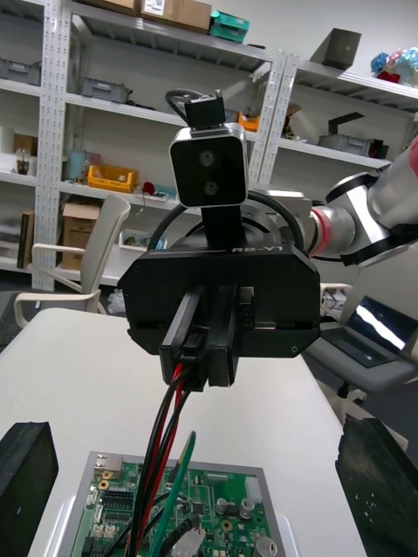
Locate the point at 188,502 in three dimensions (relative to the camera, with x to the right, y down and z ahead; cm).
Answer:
(-2.0, 21.8, 33.0)

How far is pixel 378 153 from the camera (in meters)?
2.620

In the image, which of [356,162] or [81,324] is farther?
[356,162]

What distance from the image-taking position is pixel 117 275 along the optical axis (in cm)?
266.2

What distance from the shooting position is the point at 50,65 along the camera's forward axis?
2106mm

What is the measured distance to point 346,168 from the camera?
296.7cm

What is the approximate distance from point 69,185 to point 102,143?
580mm

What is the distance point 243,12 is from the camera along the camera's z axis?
8.104ft

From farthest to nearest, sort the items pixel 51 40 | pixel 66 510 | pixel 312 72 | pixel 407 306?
pixel 312 72 > pixel 51 40 > pixel 407 306 > pixel 66 510

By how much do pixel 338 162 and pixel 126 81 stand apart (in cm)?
186.3

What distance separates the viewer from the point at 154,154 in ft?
9.083

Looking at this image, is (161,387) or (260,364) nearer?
(161,387)

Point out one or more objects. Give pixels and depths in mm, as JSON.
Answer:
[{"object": "board", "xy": [112, 514], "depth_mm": 303}]

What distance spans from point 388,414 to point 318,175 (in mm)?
1965

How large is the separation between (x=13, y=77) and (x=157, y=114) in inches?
36.11

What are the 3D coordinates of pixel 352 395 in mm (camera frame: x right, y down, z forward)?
(772, 635, 1846)

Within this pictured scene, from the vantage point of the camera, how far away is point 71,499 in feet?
1.509

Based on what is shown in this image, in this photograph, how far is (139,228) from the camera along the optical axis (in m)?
2.834
